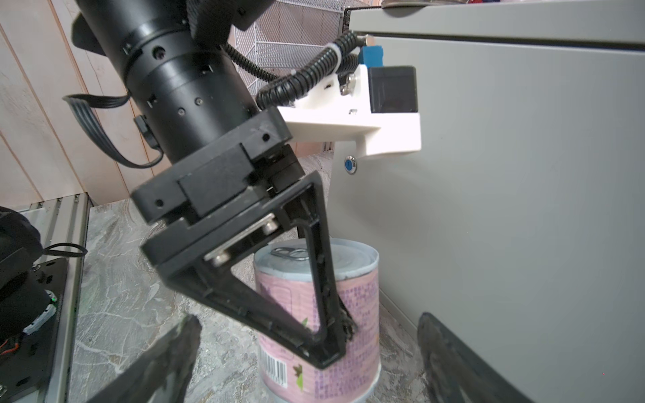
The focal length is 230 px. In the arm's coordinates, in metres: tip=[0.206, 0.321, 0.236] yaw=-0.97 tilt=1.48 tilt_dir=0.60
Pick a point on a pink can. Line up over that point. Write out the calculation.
Pink can: at (296, 384)
Going straight down, the gripper lands at: (302, 338)
Gap right in the picture ≈ -0.001 m
Gap up in the picture ≈ -0.007 m
Picture right, in the arm's axes = (cos(yaw), sin(yaw)) = (cos(-0.97), sin(-0.97)) = (0.565, -0.825)
Picture up, in the arm's axes = (-sin(yaw), cos(yaw)) = (0.825, 0.565)
Move = gap right × picture right + gap up × picture up = -0.001 × (0.565, -0.825) + (-0.007) × (0.825, 0.565) = (-0.006, -0.003) m
Target = tip + move = (0.206, 0.321) + (-0.006, -0.003) = (0.200, 0.318) m
Distance to move = √((-0.006)² + (-0.003)²) = 0.007 m
Lined up before moving (within 0.02 m)? 0.007 < 0.02, so yes
